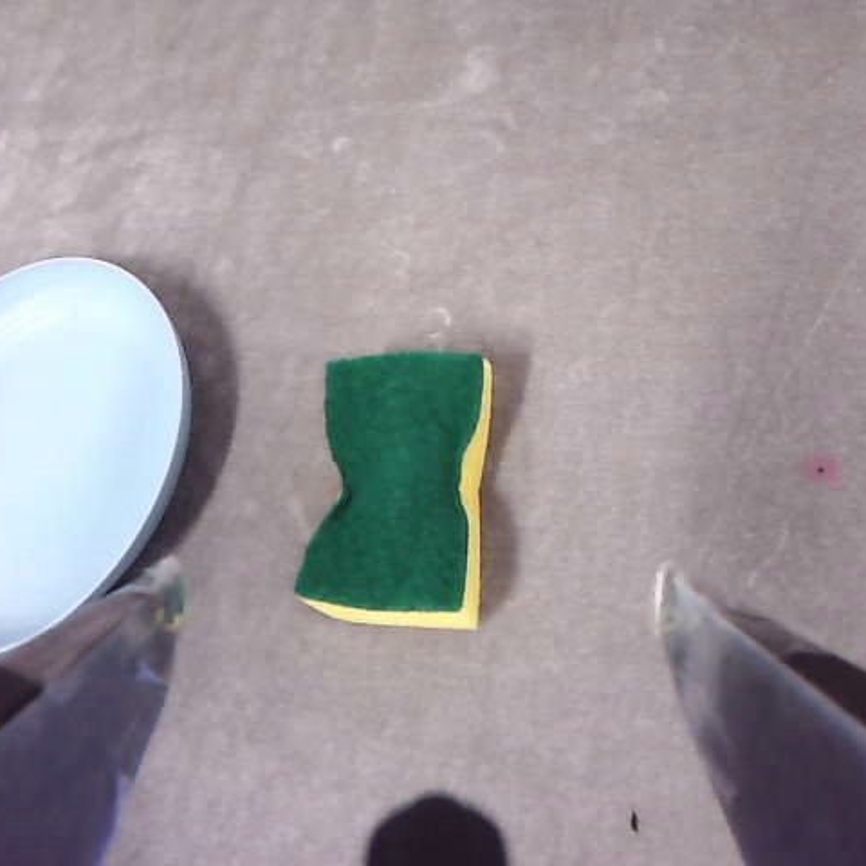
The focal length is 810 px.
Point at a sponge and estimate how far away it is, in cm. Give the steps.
Location: (396, 484)
Edges: (385, 625), (402, 351)
Size in pixels = sqrt((402 - 385)^2 + (625 - 351)^2) = 275 px
Physical size: about 10.3 cm
Depth = focal length * physical size / size in pixels = 810 * 10.3 / 275 = 30.3 cm
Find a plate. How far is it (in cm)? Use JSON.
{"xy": [18, 453], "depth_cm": 41.4}
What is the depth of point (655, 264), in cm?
33.1
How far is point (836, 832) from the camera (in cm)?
8.8
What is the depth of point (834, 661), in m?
0.101
